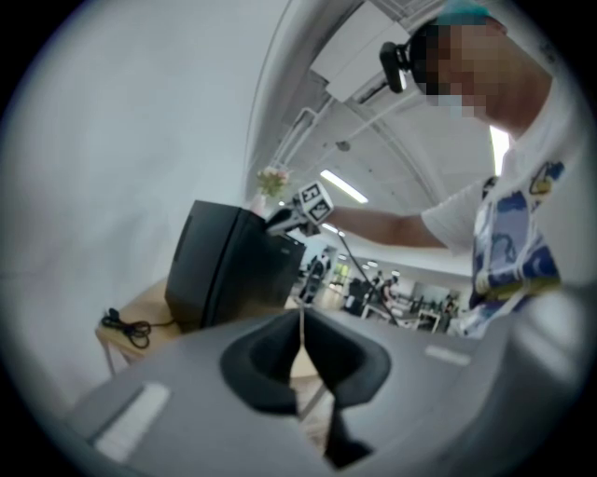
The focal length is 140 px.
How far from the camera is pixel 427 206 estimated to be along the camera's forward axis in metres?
3.024

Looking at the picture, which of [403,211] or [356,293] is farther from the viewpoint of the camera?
[403,211]

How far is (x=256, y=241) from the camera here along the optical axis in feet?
1.251

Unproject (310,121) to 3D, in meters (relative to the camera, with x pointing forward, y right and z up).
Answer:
(1.538, 0.136, 1.551)

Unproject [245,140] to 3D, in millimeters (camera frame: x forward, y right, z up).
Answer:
(1277, -580, 1062)

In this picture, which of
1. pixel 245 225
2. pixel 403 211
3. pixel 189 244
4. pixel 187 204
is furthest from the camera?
pixel 403 211

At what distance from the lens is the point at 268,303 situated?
51.1cm

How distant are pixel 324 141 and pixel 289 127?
786mm

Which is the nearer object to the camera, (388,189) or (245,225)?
(245,225)

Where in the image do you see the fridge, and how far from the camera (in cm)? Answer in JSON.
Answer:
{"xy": [224, 265], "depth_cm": 32.4}

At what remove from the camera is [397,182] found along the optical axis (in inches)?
111.17

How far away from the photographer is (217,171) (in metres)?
0.987

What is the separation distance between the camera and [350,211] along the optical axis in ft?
1.200

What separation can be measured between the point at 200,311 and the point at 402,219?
1.999ft

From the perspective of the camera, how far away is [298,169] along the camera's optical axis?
3.835 metres

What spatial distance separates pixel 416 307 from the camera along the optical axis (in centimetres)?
357.3

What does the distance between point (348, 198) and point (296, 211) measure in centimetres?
451.1

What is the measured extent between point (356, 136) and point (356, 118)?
1.250ft
